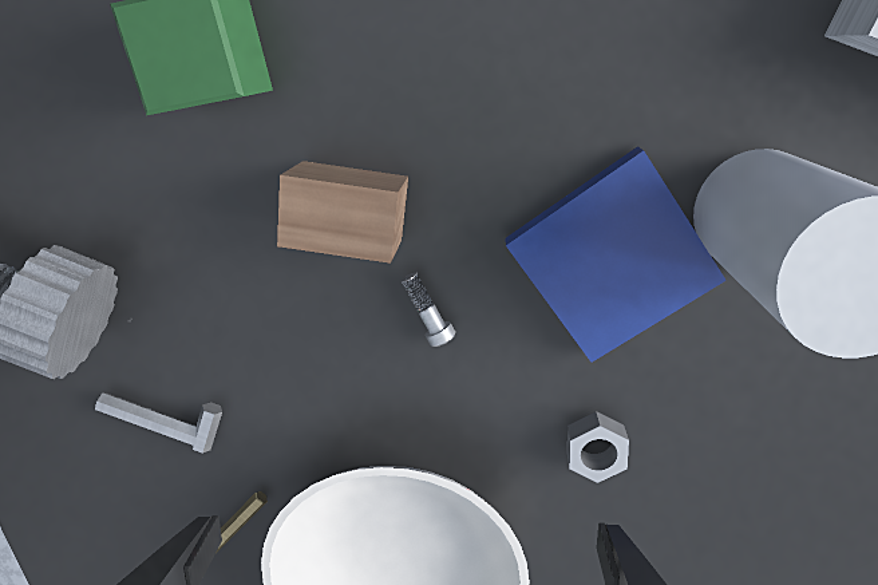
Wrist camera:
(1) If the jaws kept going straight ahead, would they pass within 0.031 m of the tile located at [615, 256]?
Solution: No.
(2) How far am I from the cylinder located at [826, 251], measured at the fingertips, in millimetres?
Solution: About 104 mm.
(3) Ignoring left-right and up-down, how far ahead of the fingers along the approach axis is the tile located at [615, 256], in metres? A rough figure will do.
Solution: About 0.09 m.
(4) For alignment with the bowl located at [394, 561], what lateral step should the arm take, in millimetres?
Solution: 16 mm to the left.
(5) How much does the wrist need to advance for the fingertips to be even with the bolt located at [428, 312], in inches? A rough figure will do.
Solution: About 4 in.
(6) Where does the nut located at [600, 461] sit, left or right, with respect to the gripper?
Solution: Right.
